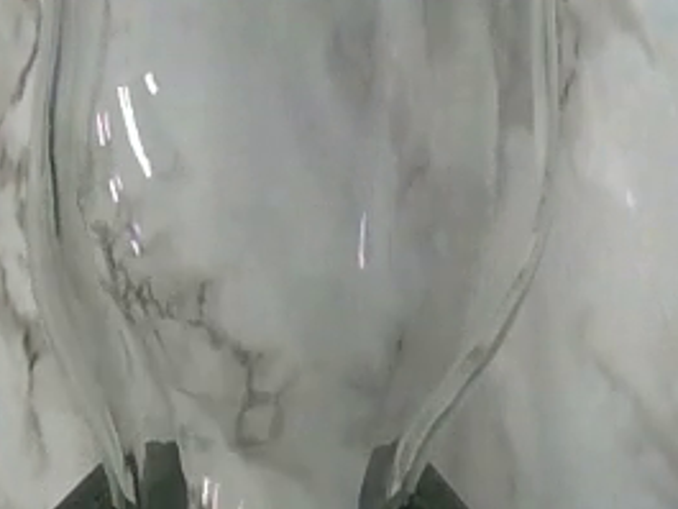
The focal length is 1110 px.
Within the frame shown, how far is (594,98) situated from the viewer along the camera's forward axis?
20.3 cm

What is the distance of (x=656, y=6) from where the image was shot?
20.3 cm

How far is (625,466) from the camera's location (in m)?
0.19

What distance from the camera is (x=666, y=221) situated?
0.645 ft
